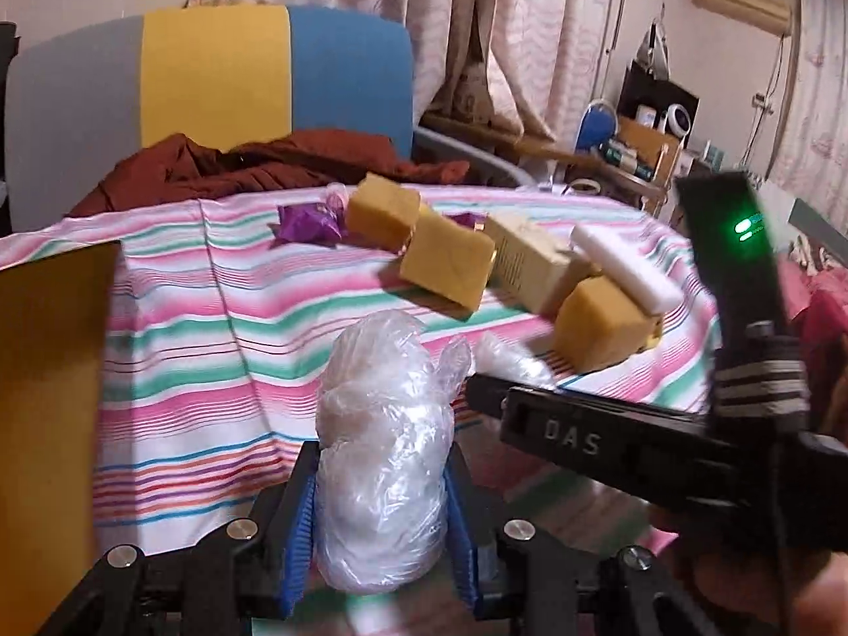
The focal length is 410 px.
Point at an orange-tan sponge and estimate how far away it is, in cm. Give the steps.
Pixel: (448, 260)
Opposite edges: (410, 241), (488, 278)
Apparent span = sqrt((488 - 410)^2 + (278 - 241)^2) = 86 px
Actual span ≈ 6.2 cm
Distance = focal length * actual span / apparent span = 410 * 6.2 / 86 = 29.6 cm
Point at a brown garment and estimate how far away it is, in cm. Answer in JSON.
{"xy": [170, 171], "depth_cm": 51.1}
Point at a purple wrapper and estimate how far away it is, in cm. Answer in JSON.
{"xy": [309, 221], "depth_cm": 33.7}
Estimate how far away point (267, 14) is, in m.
0.735
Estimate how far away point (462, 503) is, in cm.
8.7
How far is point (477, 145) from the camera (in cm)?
112.9
